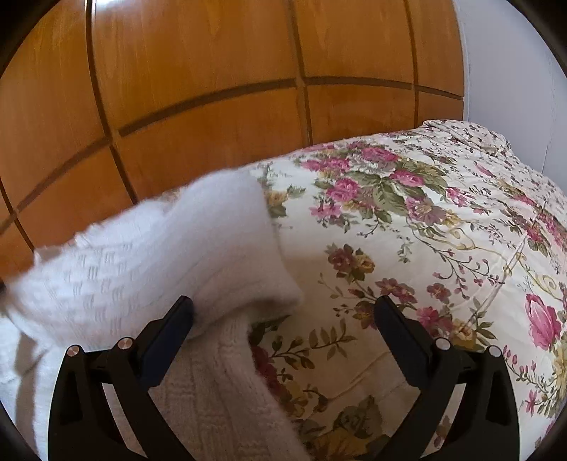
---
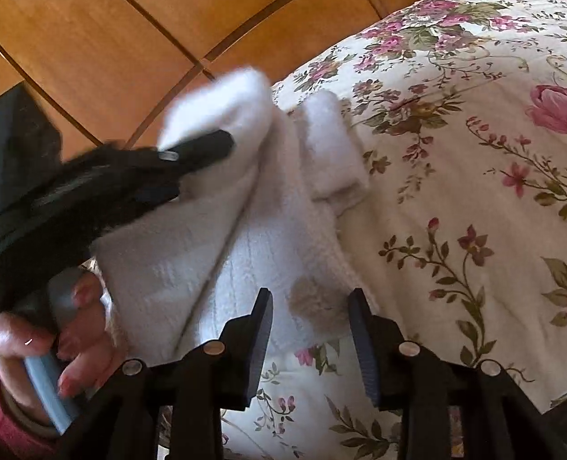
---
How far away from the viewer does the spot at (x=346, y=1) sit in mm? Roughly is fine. 412
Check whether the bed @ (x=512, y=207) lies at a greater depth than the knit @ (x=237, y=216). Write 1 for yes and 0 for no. 0
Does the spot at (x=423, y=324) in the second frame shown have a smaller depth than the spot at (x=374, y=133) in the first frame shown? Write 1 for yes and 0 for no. 1
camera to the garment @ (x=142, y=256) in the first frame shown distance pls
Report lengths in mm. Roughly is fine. 152
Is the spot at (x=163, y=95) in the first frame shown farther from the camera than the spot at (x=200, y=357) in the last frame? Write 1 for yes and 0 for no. 1
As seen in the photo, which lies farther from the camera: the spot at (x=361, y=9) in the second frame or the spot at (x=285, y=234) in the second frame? spot at (x=361, y=9) in the second frame
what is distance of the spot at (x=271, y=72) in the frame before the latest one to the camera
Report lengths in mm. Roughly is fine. 331
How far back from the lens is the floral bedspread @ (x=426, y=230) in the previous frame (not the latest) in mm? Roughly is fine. 181
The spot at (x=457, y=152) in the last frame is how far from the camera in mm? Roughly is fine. 135
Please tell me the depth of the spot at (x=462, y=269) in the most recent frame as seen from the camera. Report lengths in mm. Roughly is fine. 104
